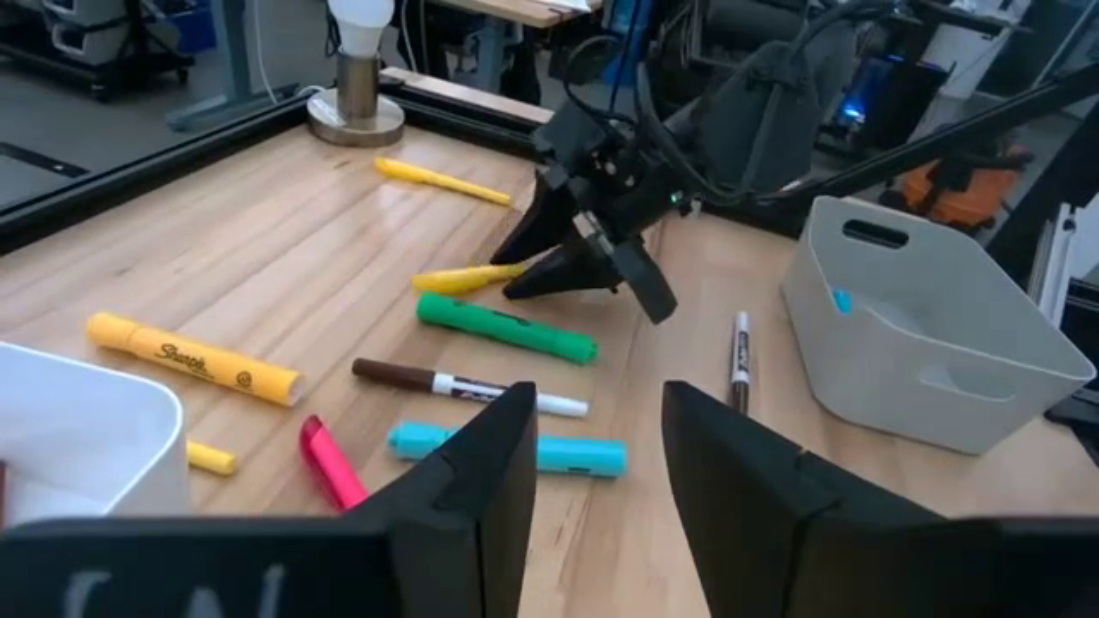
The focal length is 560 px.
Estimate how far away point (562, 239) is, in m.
0.421
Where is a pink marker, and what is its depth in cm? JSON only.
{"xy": [321, 454], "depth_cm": 26.6}
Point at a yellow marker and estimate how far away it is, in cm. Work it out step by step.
Position in the image: (212, 363)
Endpoints: (86, 325), (299, 391)
Apparent size = sqrt((299 - 86)^2 + (391 - 325)^2) = 223 px
Real size ≈ 12.3 cm
Distance from the camera = focal length * real size / apparent size = 560 * 12.3 / 223 = 30.9 cm
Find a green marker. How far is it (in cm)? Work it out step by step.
Position in the image: (440, 309)
Endpoints: (418, 304), (597, 353)
Apparent size = sqrt((597 - 418)^2 + (353 - 304)^2) = 186 px
Real size ≈ 12.1 cm
Distance from the camera = focal length * real size / apparent size = 560 * 12.1 / 186 = 36.4 cm
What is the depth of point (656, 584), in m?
0.260
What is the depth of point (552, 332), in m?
0.366
